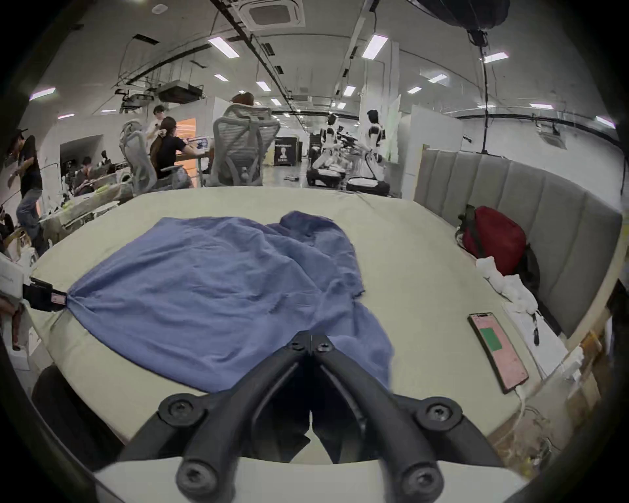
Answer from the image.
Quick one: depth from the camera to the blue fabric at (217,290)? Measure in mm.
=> 267 mm
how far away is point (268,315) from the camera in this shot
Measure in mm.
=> 236 mm
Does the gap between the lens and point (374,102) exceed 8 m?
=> nope
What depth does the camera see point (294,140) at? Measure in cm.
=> 650.7 cm
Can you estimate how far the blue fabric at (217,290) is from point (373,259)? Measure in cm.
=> 31.7 cm
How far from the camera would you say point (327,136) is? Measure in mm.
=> 3182 mm
